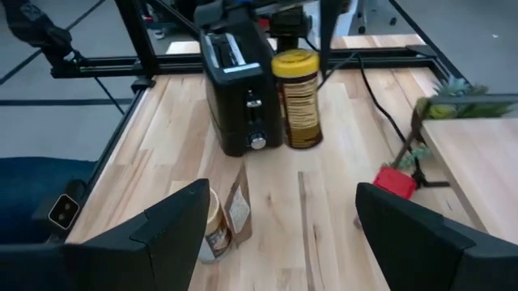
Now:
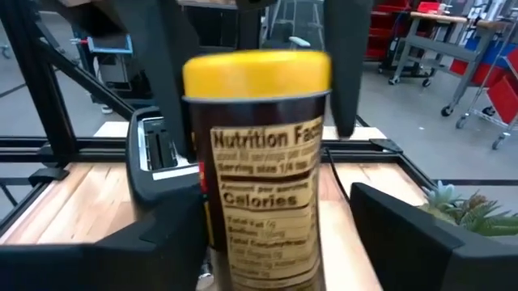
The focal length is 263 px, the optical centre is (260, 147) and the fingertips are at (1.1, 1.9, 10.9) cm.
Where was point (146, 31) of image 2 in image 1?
out of view
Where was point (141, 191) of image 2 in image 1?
[217, 79]
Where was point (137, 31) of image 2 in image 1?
out of view
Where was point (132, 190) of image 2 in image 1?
[211, 80]
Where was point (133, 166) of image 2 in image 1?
[210, 65]
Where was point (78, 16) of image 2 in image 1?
out of view
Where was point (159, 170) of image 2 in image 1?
[227, 67]
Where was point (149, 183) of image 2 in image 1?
[222, 75]
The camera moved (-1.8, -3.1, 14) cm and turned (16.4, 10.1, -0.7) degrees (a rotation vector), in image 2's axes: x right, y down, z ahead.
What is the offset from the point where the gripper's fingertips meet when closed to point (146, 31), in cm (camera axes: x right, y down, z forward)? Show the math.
Same point in image 1: out of view, so can't triangulate
Depth ≈ 8.9 cm
Right of the camera = (x - centre x) * depth / focal length = (146 - 260) * 8.9 / 263 = -3.9 cm
Down from the camera = (y - centre y) * depth / focal length = (31 - 147) * 8.9 / 263 = -3.9 cm
From the fingertips = (right, down, depth) - fingertips = (-3.9, -3.9, 8.9) - (1.1, 1.9, 10.9) = (-5.0, -5.8, -2.0) cm
Between the fingers? no
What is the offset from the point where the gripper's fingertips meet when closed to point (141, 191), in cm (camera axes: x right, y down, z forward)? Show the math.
Same point in image 1: (217, 79)
Lens distortion: small
Corrected for the turn = (217, 79) rotated by (-16.4, -10.1, 0.7) degrees = (170, 154)
Disparity in y = 154 - 191 = -37 px
Pixels from centre = 154 - 147 = 7 px
Depth = (focal length * move down - pixels from centre * move ahead) / disparity = (263 * (-3.1) - 7 * 14) / (-37) = (-815.3 - 98) / (-37) = -913.3 / (-37) = 24.7 cm
Right of the camera = (x - centre x) * depth / focal length = (141 - 260) * 24.7 / 263 = -11.2 cm
Down from the camera = (y - centre y) * depth / focal length = (191 - 147) * 24.7 / 263 = 4.1 cm
From the fingertips = (right, down, depth) - fingertips = (-11.2, 4.1, 24.7) - (1.1, 1.9, 10.9) = (-12.3, 2.2, 13.8) cm
Between the fingers? no
